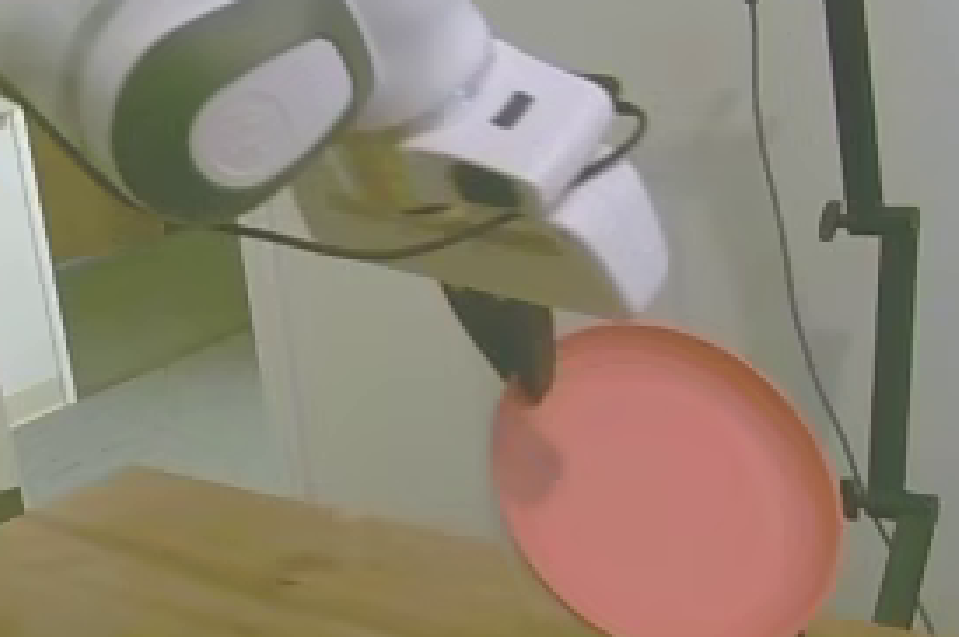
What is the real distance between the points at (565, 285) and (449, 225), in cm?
6.3
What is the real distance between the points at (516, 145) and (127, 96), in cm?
16.6
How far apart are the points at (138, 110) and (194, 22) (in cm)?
3.8
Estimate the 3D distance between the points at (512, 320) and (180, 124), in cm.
24.7
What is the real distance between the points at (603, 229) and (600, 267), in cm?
1.9
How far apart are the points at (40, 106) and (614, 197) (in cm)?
25.0
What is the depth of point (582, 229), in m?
0.578
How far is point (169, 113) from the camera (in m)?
0.506
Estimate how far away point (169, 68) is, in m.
0.504
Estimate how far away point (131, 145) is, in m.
0.515
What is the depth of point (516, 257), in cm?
63.4
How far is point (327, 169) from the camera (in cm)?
67.4
